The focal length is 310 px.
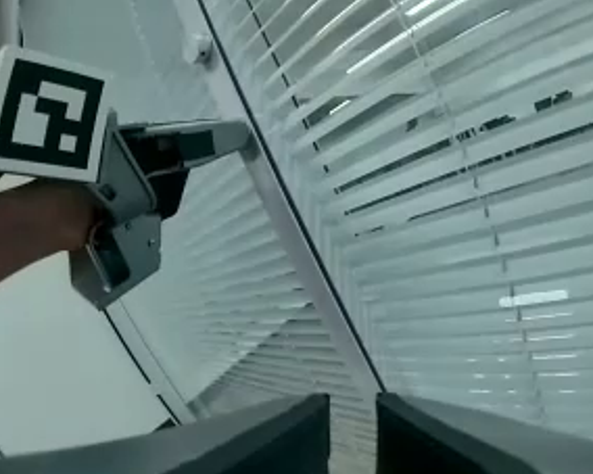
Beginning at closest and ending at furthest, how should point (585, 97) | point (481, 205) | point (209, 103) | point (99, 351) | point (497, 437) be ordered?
point (497, 437) < point (585, 97) < point (481, 205) < point (209, 103) < point (99, 351)

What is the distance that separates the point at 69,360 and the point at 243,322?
2.12 m

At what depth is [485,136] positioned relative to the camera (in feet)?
0.64

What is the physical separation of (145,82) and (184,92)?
134 mm

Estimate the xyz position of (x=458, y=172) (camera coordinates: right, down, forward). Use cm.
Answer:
(12.2, -5.1, 21.7)

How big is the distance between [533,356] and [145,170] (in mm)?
342

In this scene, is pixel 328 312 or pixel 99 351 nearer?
pixel 328 312

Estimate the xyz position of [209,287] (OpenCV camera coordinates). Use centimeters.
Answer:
(-15.9, 9.0, 57.1)

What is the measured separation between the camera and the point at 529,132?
170 millimetres

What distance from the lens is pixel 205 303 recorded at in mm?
617

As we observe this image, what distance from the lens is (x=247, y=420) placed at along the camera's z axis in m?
0.08

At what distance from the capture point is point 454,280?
0.829 ft

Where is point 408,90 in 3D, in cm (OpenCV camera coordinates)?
(8.3, -11.4, 22.0)

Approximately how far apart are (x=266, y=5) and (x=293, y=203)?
0.20 meters

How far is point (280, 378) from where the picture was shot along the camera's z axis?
1.701 ft

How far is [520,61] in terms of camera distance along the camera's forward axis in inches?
6.22

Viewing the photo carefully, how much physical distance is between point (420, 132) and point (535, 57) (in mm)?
98

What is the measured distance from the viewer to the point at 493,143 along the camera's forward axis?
0.626ft

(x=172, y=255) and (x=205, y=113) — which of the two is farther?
(x=172, y=255)

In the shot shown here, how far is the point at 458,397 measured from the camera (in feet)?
0.91

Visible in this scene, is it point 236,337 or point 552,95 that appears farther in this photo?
point 236,337

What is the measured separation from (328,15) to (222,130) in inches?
5.23

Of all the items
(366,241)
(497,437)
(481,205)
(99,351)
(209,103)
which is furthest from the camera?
(99,351)
